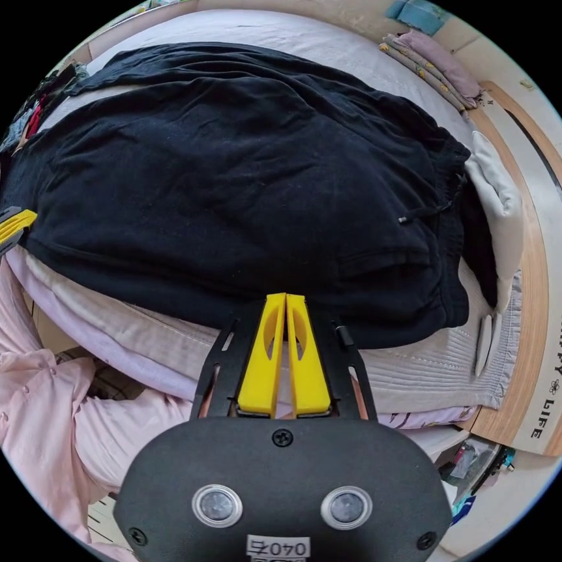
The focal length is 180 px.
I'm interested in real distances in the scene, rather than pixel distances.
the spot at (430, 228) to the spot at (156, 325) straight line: 37.6 cm.
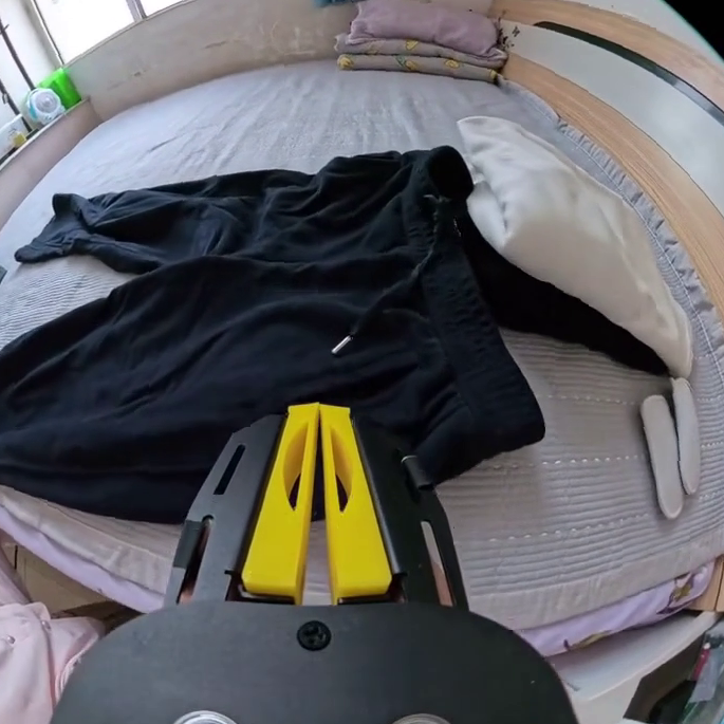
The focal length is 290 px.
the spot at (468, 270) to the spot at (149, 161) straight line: 96.1 cm.
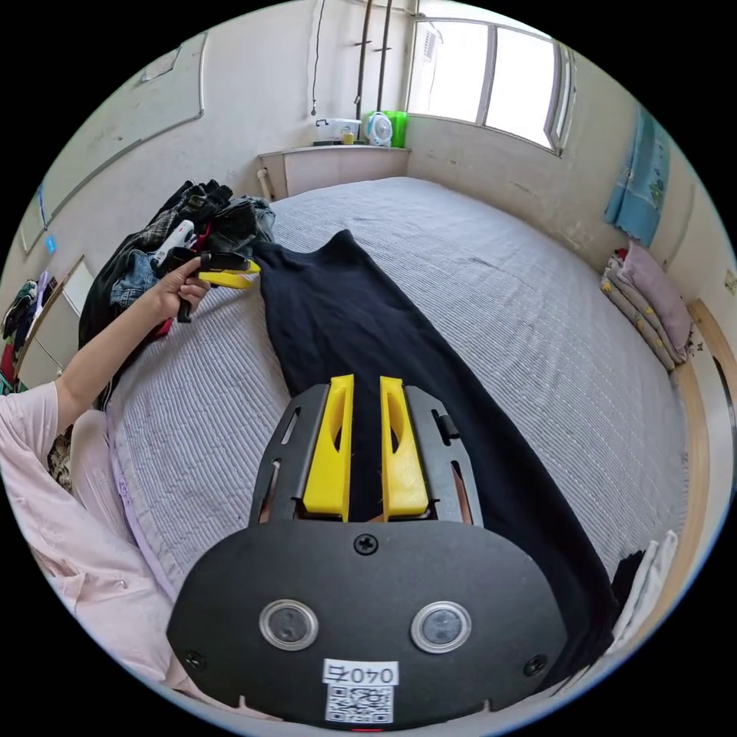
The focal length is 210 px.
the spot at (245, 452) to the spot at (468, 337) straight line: 45.4 cm.
